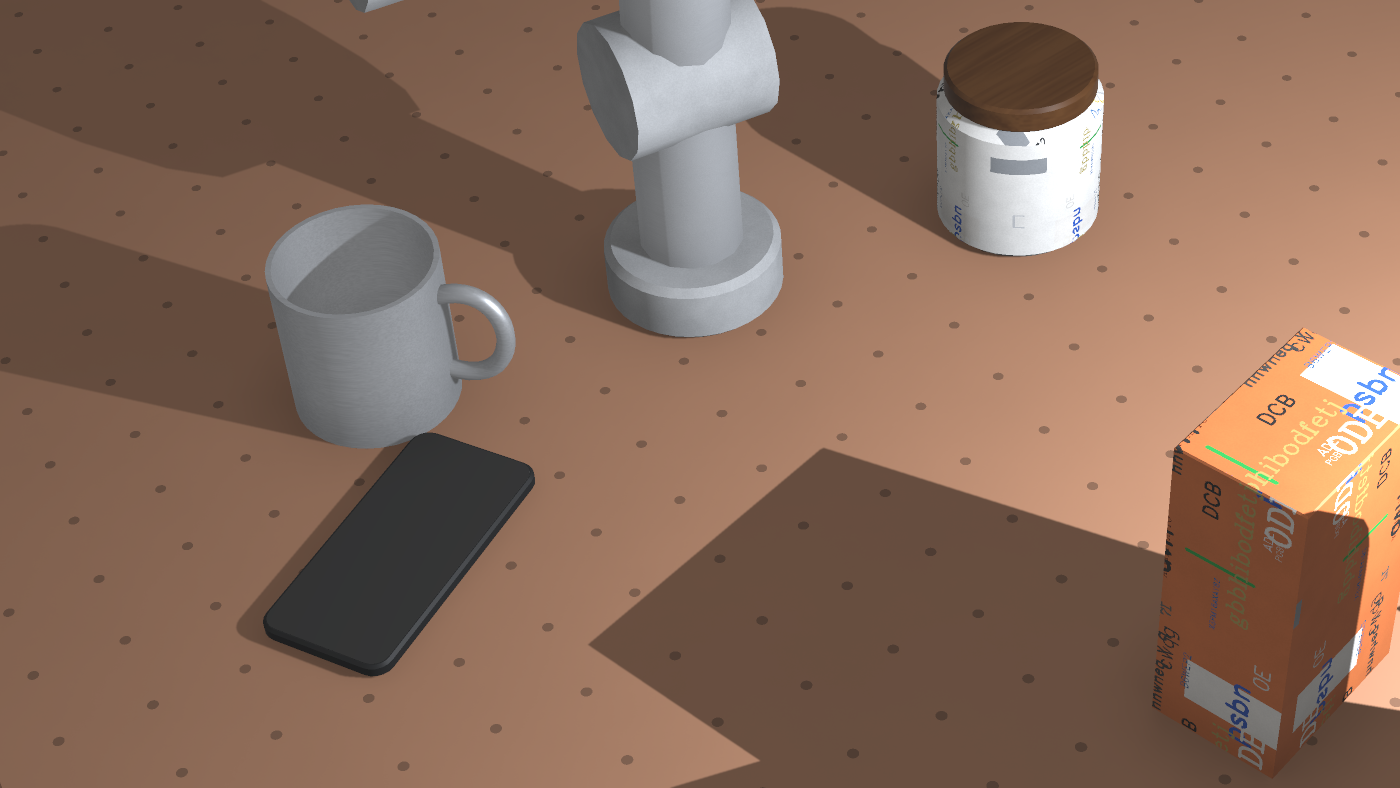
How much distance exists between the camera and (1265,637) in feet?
3.638

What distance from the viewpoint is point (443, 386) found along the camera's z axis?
1.356 metres

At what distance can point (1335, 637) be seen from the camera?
1.140 metres

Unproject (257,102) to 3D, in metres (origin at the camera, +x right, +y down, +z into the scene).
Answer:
(-0.269, -0.177, 1.583)

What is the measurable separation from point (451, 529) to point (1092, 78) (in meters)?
0.415

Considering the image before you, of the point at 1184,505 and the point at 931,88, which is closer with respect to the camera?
the point at 1184,505

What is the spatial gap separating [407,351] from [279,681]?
0.605 feet

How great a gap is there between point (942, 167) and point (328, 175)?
365mm

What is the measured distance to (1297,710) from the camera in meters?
1.145

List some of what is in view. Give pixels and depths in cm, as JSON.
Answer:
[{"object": "jar", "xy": [1019, 139], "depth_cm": 137.3}, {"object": "box", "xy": [1281, 552], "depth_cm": 107.0}]

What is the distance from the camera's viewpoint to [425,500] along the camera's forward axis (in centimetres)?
131.3

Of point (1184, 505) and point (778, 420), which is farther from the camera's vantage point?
point (778, 420)

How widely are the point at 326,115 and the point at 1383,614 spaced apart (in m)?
0.714

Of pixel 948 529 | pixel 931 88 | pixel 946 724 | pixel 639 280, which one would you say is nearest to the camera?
pixel 946 724

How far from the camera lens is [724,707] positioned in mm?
1213

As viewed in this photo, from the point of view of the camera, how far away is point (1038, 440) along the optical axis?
1.328 meters

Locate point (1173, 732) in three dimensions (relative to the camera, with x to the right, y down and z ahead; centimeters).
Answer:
(21.6, 15.4, 118.5)

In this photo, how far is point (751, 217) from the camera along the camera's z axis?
141.8 cm
